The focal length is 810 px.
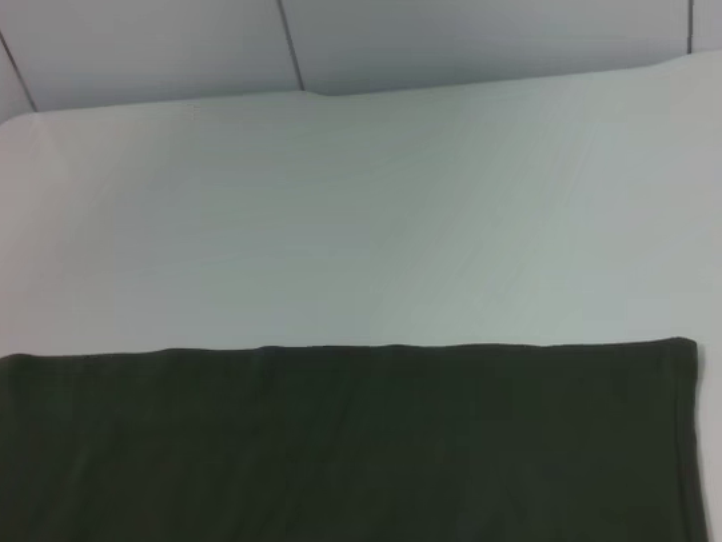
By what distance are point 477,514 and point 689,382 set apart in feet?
0.46

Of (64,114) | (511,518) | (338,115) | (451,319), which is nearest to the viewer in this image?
(511,518)

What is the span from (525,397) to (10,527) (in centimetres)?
28.9

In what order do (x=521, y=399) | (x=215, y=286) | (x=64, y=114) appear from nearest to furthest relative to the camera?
(x=521, y=399) < (x=215, y=286) < (x=64, y=114)

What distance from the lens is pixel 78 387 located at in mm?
537

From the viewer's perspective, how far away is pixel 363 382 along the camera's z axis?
0.48 metres

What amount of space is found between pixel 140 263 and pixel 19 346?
112 millimetres

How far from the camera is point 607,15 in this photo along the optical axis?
77.0cm

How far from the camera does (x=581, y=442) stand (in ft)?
1.35

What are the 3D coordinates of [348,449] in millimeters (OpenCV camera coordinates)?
(-7, 97, 442)

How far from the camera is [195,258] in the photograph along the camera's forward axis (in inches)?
25.52

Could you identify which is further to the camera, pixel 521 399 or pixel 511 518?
pixel 521 399

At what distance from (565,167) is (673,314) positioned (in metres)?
0.20

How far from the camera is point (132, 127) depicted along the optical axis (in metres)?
0.92

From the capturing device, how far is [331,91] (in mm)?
898

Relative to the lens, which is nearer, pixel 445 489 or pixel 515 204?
pixel 445 489

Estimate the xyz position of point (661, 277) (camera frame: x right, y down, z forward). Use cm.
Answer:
(18.9, 0.4, 50.9)

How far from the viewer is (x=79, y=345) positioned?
58.0 centimetres

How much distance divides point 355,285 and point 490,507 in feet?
0.71

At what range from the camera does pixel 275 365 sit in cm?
51.4

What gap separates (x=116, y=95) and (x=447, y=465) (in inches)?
28.53

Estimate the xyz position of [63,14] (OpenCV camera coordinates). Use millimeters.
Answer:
(-335, -290, 931)

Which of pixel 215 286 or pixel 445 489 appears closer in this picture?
pixel 445 489
